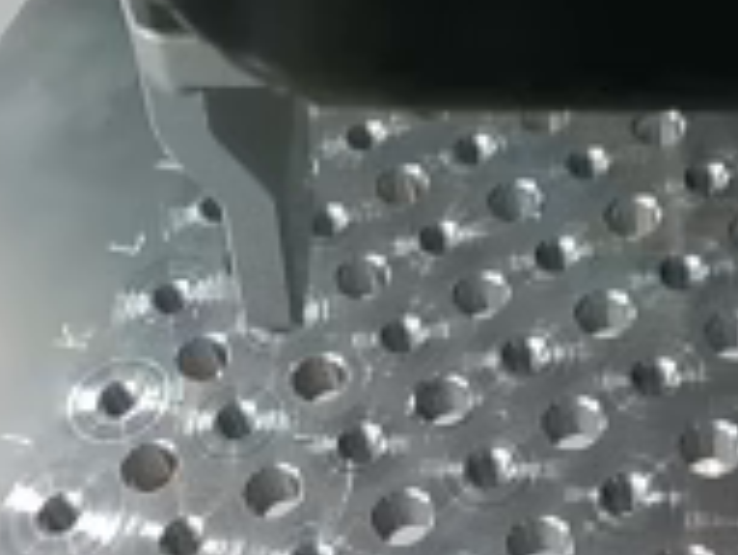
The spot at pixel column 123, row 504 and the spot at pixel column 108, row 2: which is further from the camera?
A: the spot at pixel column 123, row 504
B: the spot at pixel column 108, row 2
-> B
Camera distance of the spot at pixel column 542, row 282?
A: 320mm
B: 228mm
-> B
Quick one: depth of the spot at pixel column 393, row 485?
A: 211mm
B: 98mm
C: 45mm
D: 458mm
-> A
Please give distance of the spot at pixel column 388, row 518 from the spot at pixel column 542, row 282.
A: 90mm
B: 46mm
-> B
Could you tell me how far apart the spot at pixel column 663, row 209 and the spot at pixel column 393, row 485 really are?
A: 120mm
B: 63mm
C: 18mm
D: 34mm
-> B
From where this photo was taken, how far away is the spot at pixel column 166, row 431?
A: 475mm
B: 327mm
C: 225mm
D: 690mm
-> C
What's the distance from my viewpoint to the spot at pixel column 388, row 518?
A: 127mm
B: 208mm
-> B
